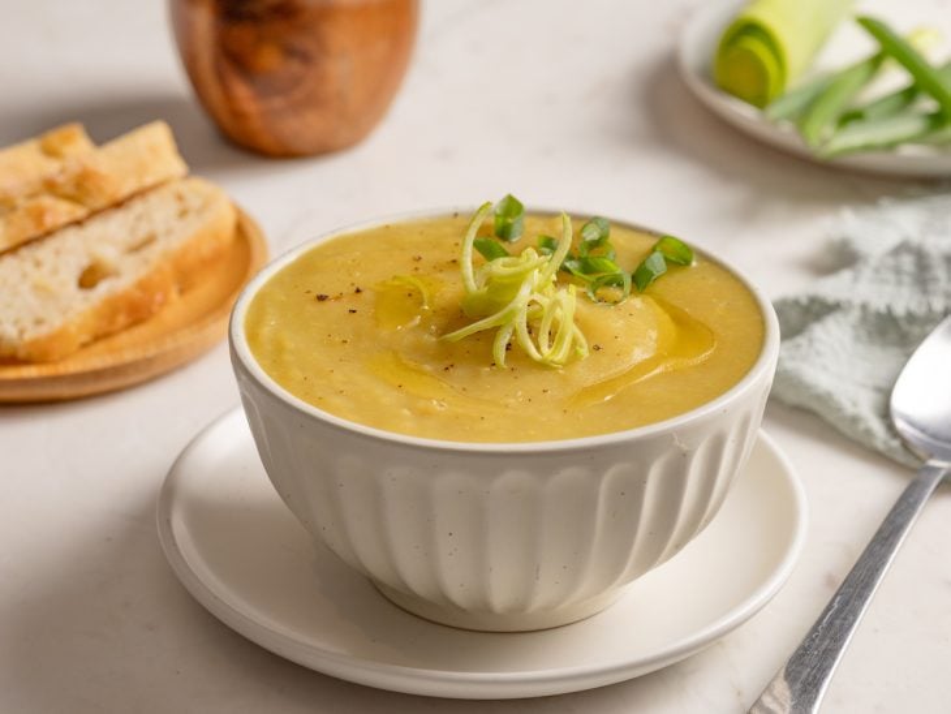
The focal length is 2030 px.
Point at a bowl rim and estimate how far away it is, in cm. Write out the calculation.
Location: (490, 448)
Edge pixels: (228, 335), (771, 374)
Size in the image = √((771 - 228)² + (374 - 335)²) = 544 px
True size ≈ 13.1 cm
Distance = focal length · true size / size in the image = 2030 · 13.1 / 544 = 48.9 cm
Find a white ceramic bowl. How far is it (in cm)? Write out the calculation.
Location: (499, 495)
Edge pixels: (269, 476), (718, 507)
Size in the image = √((718 - 269)² + (507 - 476)²) = 450 px
True size ≈ 10.8 cm
Distance = focal length · true size / size in the image = 2030 · 10.8 / 450 = 48.7 cm
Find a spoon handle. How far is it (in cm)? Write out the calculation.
Location: (846, 607)
Edge pixels: (778, 712), (939, 461)
Size in the image = √((939 - 778)² + (712 - 461)²) = 298 px
True size ≈ 7.5 cm
Distance = focal length · true size / size in the image = 2030 · 7.5 / 298 = 51.1 cm
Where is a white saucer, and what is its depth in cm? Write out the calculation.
Location: (429, 654)
Edge pixels: (173, 566), (762, 602)
Size in the image = √((762 - 173)² + (602 - 566)²) = 590 px
True size ≈ 15.2 cm
Distance = focal length · true size / size in the image = 2030 · 15.2 / 590 = 52.3 cm
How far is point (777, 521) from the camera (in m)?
0.549
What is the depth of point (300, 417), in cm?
48.0
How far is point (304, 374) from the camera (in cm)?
49.7
